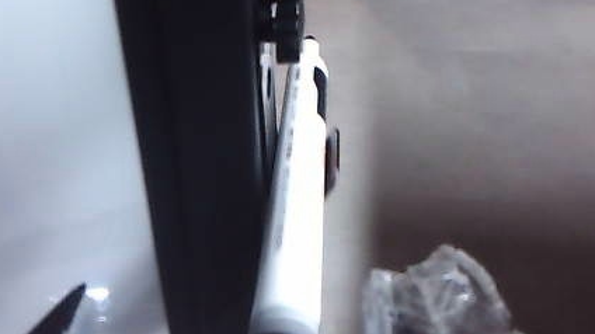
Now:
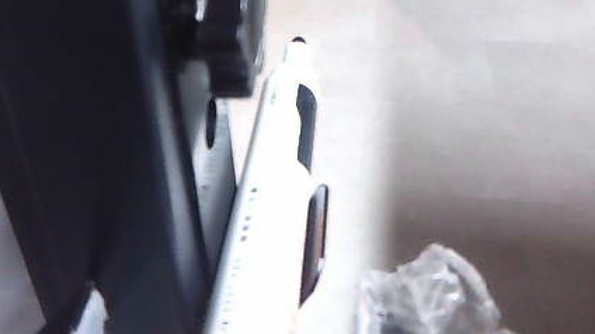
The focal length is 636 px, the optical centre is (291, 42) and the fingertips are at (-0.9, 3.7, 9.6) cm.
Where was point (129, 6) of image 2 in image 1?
[245, 5]
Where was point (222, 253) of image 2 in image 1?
[274, 168]
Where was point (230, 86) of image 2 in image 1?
[293, 54]
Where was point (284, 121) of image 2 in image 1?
[306, 89]
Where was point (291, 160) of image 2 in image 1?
[313, 112]
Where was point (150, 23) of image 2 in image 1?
[250, 17]
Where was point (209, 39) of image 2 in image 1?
[280, 28]
